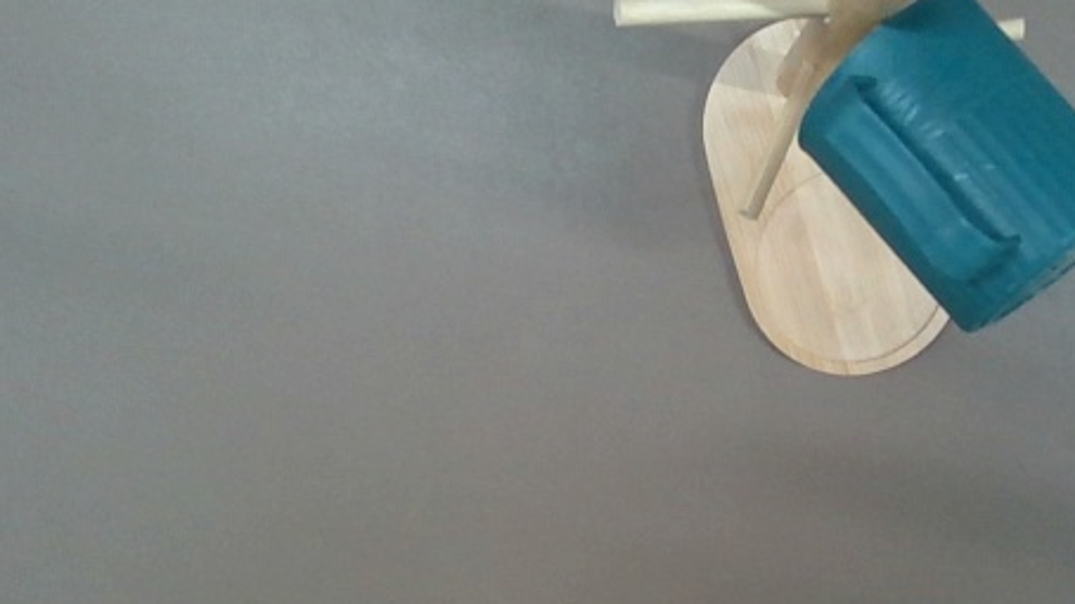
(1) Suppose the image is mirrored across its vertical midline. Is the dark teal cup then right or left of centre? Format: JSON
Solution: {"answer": "left"}
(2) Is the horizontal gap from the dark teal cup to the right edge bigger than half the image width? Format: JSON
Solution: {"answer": "no"}
